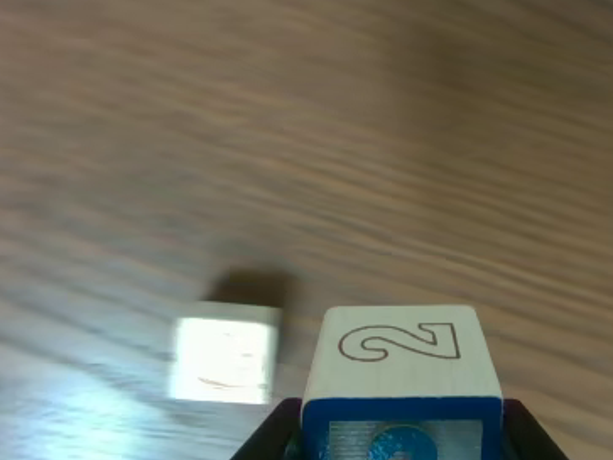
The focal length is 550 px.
Operator: i need the depth for pixel (130,110)
A rough figure will do.
Robot: Roughly 22 cm.
Operator: i need the depth for pixel (181,46)
A rough figure will do.
Robot: Roughly 22 cm.
Operator: i need the depth for pixel (218,330)
A rough figure will do.
Robot: Roughly 20 cm.
Operator: i need the depth for pixel (127,178)
A rough figure will do.
Robot: Roughly 22 cm.
Operator: i need the depth for pixel (470,127)
A rough figure will do.
Robot: Roughly 22 cm.
Operator: i need the depth for pixel (575,53)
A rough figure will do.
Robot: Roughly 22 cm.
